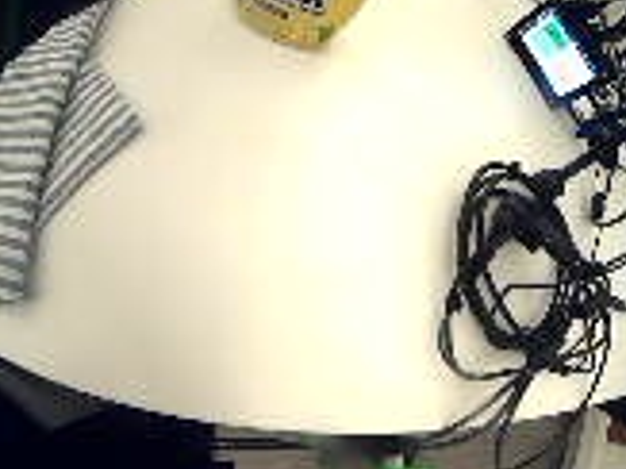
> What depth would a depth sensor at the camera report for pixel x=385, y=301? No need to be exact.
174 millimeters.
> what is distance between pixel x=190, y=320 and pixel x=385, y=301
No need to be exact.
117 millimeters.
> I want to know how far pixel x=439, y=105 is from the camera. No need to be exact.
230 millimeters.
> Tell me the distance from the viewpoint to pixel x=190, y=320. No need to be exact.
155 millimeters.
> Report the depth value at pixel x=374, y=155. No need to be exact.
201 millimeters.
